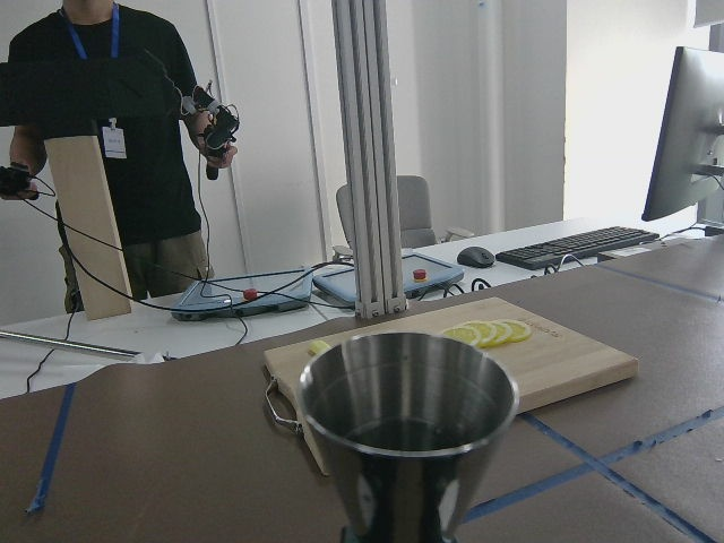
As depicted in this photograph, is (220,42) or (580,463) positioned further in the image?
(220,42)

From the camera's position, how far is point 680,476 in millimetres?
374

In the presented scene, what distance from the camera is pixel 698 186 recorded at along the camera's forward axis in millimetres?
1116

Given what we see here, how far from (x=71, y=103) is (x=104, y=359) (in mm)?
528

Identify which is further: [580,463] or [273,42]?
[273,42]

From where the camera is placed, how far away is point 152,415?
52.6 cm

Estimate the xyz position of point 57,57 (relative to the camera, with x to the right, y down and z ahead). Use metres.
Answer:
(-0.836, -0.595, 1.433)

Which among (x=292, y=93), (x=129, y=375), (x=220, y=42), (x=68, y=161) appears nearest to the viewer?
(x=129, y=375)

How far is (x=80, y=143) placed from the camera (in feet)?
3.507

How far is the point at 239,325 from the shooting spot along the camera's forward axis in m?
1.032

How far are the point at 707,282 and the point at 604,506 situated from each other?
1.769ft

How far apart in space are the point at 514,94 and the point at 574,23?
15.56 inches

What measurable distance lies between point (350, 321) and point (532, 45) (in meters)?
2.104

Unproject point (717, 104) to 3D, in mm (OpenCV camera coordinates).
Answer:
(725, -347, 1067)

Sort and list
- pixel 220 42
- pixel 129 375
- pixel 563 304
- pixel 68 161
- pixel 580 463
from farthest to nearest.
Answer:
1. pixel 220 42
2. pixel 68 161
3. pixel 563 304
4. pixel 129 375
5. pixel 580 463

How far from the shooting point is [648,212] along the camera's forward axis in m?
0.989

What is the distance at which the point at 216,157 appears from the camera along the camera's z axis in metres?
1.334

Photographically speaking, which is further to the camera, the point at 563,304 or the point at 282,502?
the point at 563,304

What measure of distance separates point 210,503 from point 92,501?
98mm

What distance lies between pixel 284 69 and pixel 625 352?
86.57 inches

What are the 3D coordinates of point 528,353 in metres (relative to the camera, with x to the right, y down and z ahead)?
(0.172, 0.082, 0.545)

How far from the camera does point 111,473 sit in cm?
43.9

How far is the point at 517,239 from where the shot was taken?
4.973ft
